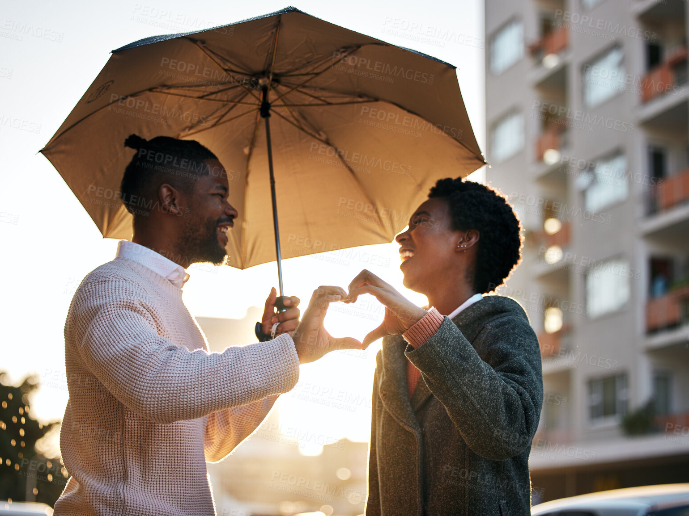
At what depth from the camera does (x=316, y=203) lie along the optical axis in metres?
4.38

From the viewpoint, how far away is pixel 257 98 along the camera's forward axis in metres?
4.21

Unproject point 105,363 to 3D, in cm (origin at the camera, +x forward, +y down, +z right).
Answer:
(268, 33, -75)

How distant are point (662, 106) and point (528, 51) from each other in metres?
7.67

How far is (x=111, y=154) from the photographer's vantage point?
13.1ft

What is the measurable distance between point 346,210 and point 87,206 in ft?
4.25

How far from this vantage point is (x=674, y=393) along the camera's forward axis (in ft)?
76.2

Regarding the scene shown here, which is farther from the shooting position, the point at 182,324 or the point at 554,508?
the point at 554,508

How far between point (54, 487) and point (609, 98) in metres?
19.3

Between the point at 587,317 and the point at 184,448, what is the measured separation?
24.7m

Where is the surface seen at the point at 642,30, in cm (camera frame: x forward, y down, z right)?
(2440, -652, 850)

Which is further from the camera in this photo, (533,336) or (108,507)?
(533,336)

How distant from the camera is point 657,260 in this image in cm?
2415

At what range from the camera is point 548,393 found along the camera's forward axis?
29.3 metres

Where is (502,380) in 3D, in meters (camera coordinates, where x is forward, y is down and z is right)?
(3.06, 0.44, 0.57)

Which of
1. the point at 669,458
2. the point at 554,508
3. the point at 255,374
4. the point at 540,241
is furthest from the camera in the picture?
the point at 540,241

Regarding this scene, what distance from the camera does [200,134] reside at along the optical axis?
168 inches

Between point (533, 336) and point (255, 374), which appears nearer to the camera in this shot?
point (255, 374)

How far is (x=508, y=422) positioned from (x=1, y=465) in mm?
20916

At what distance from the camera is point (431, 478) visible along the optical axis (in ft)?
11.1

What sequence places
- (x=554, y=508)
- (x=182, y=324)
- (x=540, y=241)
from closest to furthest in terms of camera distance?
1. (x=182, y=324)
2. (x=554, y=508)
3. (x=540, y=241)

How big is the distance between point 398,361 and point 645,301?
21.5m

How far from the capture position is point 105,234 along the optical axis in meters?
4.19
